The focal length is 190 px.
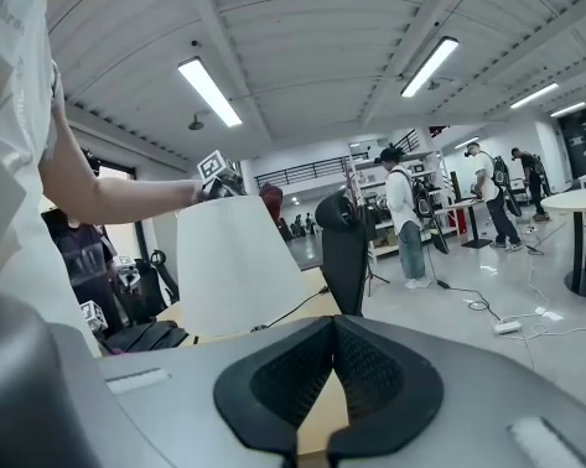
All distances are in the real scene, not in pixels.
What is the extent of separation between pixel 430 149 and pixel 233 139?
418.3cm

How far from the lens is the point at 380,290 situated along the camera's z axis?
208.4cm

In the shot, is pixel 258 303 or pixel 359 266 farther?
pixel 359 266

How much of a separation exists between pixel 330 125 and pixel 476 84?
3.068 meters

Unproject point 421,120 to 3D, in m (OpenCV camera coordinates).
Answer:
(2.803, -2.603, 3.147)

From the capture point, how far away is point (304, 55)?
1639 mm

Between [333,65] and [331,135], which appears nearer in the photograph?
[333,65]

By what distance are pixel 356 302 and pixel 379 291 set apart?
1734 millimetres

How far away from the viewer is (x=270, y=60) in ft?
5.476

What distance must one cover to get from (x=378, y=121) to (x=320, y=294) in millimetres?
4075

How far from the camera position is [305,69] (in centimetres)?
189.6

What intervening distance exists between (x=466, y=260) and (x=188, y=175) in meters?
5.328

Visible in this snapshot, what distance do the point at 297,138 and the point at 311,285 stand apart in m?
3.535

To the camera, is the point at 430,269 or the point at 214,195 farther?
the point at 430,269

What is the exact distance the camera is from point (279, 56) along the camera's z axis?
1627 millimetres

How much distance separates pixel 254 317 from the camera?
21.8cm

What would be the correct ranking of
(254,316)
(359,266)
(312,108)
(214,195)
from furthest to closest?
(312,108) → (359,266) → (214,195) → (254,316)

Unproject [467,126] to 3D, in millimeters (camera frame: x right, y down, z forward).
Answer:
(4227, -2727, 2961)

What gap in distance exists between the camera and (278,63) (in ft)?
5.718

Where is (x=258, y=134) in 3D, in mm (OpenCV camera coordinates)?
(-736, -1933, 3445)

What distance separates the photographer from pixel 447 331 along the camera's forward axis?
1003mm

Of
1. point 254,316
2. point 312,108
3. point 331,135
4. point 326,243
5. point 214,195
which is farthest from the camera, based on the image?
point 331,135

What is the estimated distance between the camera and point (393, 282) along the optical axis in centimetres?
213.2
